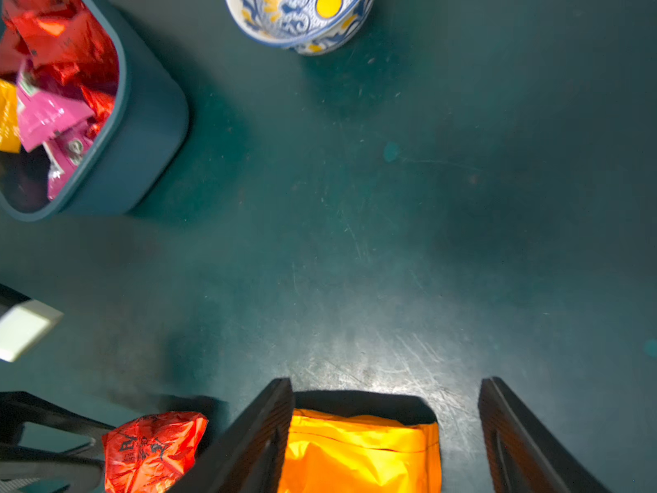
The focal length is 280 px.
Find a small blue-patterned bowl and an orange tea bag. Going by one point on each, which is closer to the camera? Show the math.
Small blue-patterned bowl: pixel (303, 21), depth ≈ 22.8 cm
Orange tea bag: pixel (359, 452), depth ≈ 18.9 cm
Depths: 18.9 < 22.8
Closer: orange tea bag
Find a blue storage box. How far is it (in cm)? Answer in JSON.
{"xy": [145, 128], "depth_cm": 22.9}
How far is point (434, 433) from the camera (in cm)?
19.6
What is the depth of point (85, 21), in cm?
21.5
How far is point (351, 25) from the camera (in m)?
0.211
